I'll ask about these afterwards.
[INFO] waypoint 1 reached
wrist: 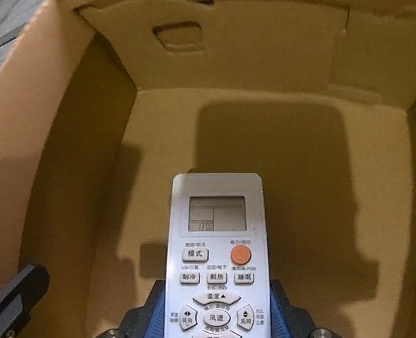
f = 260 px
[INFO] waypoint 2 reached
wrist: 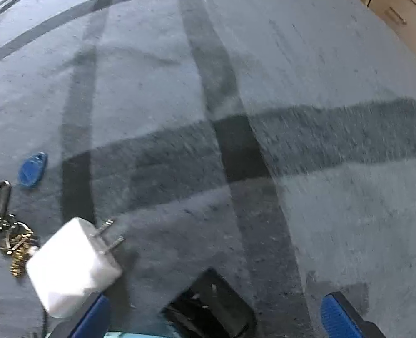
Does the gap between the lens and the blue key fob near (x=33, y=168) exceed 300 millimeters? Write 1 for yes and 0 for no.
0
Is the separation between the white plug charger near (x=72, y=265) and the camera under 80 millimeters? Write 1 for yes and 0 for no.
0
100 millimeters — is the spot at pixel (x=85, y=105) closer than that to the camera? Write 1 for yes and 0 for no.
0
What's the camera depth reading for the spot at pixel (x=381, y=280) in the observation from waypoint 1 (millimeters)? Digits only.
111
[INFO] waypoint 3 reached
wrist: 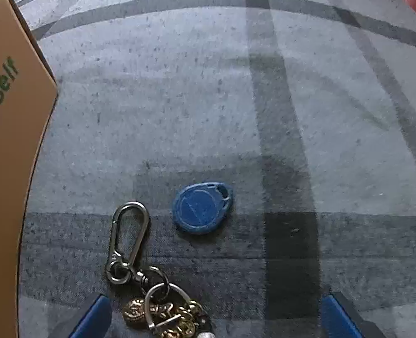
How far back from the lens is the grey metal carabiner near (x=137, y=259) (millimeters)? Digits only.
120
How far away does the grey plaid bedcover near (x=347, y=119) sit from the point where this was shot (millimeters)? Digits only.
160
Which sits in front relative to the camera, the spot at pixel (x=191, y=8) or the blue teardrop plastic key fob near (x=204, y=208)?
blue teardrop plastic key fob near (x=204, y=208)
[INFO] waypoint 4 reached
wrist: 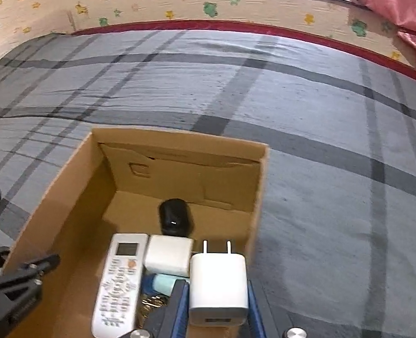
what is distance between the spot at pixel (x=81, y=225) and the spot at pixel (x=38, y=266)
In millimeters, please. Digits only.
96
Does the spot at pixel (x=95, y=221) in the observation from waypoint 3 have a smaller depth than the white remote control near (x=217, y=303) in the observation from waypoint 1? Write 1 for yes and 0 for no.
0
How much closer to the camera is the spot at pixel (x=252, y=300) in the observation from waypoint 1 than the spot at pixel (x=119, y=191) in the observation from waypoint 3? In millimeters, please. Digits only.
42
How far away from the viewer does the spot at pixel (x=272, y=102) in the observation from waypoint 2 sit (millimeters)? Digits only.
182
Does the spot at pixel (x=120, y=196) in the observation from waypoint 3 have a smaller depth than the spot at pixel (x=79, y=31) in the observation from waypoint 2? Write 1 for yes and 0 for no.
1
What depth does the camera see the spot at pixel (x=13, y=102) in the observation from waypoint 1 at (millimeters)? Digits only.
91
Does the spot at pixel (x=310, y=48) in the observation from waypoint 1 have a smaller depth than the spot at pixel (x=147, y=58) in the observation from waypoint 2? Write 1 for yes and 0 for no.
1
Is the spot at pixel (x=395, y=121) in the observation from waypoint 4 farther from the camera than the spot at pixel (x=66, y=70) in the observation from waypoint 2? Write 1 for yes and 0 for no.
1
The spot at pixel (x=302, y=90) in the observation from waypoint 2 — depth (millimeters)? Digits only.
186
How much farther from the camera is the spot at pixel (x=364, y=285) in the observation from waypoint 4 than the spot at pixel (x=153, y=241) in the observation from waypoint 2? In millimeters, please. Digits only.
103
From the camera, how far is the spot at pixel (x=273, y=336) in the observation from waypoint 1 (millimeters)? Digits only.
89
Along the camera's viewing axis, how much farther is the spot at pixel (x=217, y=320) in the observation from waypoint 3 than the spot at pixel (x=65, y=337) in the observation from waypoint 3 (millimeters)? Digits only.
39
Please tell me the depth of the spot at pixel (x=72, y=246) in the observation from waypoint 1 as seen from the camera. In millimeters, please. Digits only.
138
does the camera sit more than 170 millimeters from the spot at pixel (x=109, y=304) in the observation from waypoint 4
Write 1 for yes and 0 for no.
1
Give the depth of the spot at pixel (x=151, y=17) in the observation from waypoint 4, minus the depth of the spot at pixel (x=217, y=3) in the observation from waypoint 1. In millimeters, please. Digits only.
1137
